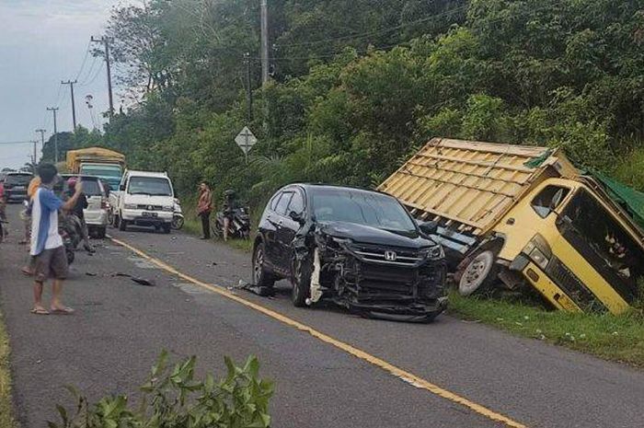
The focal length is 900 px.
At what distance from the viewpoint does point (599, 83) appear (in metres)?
20.5

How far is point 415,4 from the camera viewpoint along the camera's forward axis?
117ft

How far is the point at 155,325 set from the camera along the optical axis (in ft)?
34.4

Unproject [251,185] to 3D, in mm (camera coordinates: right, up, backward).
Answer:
(-2437, 987, -31000)

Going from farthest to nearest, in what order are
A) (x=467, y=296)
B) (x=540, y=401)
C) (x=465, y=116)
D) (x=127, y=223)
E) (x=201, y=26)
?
(x=201, y=26) → (x=127, y=223) → (x=465, y=116) → (x=467, y=296) → (x=540, y=401)

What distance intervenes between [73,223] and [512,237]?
8564 mm

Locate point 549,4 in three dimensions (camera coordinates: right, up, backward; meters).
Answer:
(5.75, 5.29, -22.59)

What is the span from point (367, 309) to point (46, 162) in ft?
15.3

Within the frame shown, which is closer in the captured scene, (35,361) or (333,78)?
(35,361)

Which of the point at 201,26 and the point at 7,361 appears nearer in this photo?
the point at 7,361

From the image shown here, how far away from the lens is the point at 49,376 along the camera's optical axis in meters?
7.66

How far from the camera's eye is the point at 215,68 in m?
44.7

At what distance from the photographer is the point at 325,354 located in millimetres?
9070

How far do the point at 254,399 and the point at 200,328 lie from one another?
20.2 ft

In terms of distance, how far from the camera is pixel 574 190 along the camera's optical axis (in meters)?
13.2

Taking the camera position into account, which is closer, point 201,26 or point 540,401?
point 540,401

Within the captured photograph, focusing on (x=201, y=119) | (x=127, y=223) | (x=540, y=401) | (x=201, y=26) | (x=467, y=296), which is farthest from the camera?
(x=201, y=26)

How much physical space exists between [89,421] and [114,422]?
154 mm

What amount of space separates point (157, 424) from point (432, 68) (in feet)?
70.3

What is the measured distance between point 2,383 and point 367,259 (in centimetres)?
542

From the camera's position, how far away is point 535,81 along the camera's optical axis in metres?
21.6

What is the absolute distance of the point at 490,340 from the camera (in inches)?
425

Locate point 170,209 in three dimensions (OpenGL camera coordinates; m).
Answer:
(-4.98, 0.15, -29.45)
